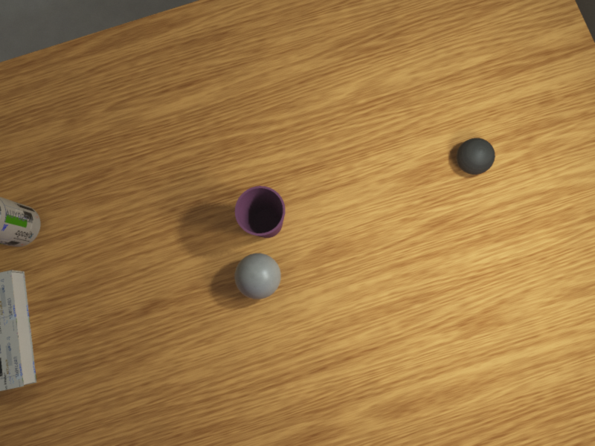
<question>Find the depth of the cup seen at (260,211). Give it in centimeters.</question>
<answer>About 74.4 cm</answer>
<question>Depth of the ball seen at (475,156) from the viewer? Give it in centimeters.</question>
<answer>About 69.7 cm</answer>
<question>What depth does the camera see pixel (434,429) at? Give it in centimeters.</question>
<answer>About 68.8 cm</answer>
<question>Let me check the distance from pixel (424,298) to the cup seen at (260,211). Give it in centimeters.</question>
<answer>About 27.9 cm</answer>
